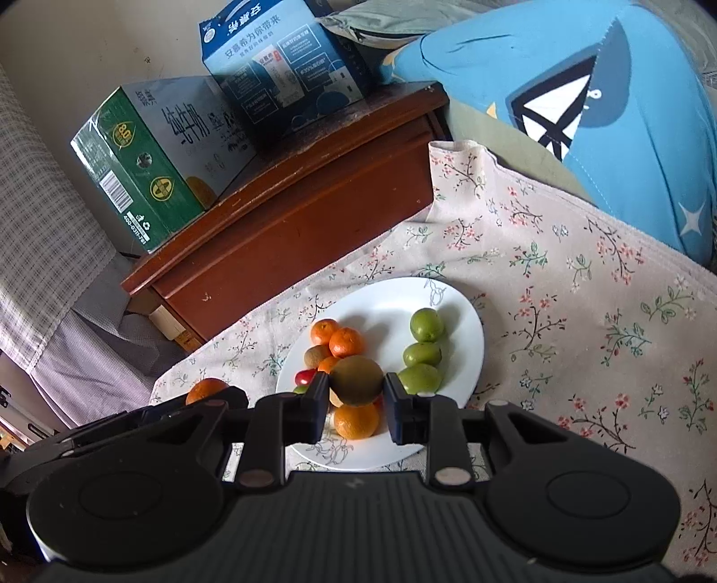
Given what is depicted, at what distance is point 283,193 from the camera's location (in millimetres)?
379

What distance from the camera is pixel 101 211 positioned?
25.40 inches

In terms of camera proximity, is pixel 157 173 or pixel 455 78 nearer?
pixel 455 78

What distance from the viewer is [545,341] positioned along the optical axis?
234 mm

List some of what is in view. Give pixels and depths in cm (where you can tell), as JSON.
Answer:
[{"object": "red tomato", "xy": [304, 376]}, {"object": "floral tablecloth", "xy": [583, 314], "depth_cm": 22.9}, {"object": "brown kiwi", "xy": [357, 380], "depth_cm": 13.6}, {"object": "plate", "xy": [466, 314], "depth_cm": 27.9}]

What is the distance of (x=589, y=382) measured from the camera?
19.0 cm

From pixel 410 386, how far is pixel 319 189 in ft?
0.849

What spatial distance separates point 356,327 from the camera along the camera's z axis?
13.84 inches

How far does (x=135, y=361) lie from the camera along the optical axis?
57.1 centimetres

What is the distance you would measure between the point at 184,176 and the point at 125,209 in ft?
0.319

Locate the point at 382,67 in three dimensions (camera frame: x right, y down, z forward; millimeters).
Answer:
(50, -399, 465)

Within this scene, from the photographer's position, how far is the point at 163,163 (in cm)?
31.8

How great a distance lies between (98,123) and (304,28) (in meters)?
0.351

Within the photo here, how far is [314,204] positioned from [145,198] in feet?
0.705

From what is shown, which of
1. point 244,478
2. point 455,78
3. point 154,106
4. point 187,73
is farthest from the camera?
point 187,73

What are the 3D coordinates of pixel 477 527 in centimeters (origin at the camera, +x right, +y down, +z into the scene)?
(2.0, 3.7, 4.2)

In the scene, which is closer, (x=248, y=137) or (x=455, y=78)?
(x=455, y=78)

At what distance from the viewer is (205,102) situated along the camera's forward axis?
0.445m
